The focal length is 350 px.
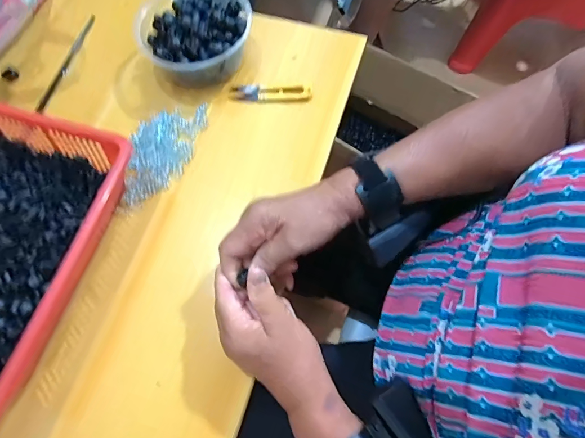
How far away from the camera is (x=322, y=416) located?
25.7 cm

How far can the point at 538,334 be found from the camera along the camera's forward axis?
7.32 inches

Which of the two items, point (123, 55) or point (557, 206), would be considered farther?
point (123, 55)

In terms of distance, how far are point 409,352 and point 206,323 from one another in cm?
21.1

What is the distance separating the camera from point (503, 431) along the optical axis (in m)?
0.193

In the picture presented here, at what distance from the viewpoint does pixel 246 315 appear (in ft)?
0.993

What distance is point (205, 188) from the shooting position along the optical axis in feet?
1.587

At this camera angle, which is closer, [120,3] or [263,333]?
[263,333]

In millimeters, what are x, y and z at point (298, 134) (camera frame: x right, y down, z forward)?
(7, -114, 474)

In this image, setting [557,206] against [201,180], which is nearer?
[557,206]

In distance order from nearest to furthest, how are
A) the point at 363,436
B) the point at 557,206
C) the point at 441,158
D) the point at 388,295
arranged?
the point at 557,206 < the point at 363,436 < the point at 441,158 < the point at 388,295

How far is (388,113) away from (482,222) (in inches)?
26.70

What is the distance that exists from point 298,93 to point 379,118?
0.539 meters

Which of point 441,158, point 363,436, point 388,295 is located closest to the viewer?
point 363,436

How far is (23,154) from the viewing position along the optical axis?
39.8cm

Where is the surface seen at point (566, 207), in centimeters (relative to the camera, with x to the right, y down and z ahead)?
(15.3, -0.6, 19.7)

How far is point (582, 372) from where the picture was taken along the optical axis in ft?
0.558

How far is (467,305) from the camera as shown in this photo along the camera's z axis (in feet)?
0.806

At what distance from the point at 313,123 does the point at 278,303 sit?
26.4cm

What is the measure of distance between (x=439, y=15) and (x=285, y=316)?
1.236m

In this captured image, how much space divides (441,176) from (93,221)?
359 millimetres

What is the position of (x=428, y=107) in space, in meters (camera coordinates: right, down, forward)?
(0.327, -0.268, 0.855)

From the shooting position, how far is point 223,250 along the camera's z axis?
0.318 meters
